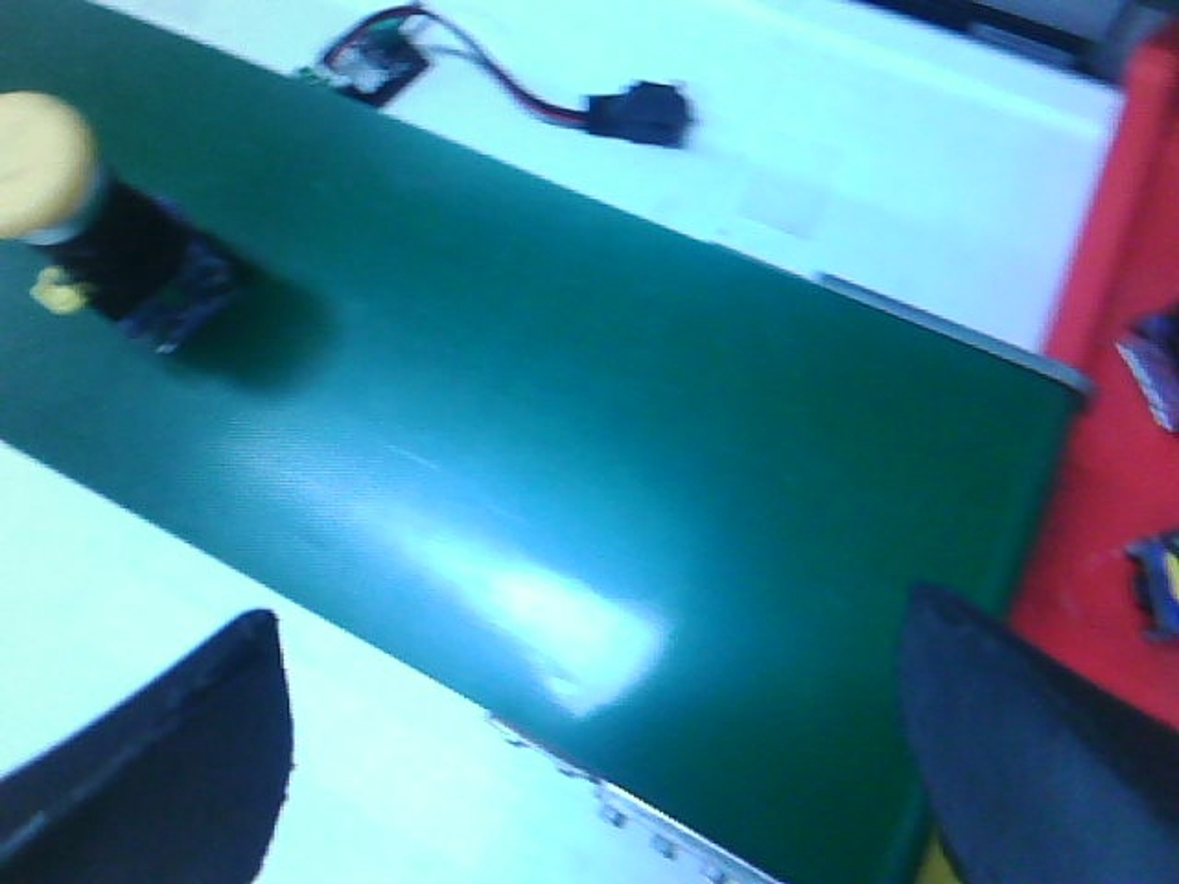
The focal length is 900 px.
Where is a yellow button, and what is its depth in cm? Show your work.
Pixel: (46, 139)
Edges: (48, 96), (48, 227)
Size in pixels = 227 − 96 = 131 px
Actual size ≈ 3.2 cm
Distance = focal length × actual size / size in pixels = 900 × 3.2 / 131 = 22.0 cm
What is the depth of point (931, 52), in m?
0.365
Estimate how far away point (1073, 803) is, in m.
0.078
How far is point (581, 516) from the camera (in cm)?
25.0
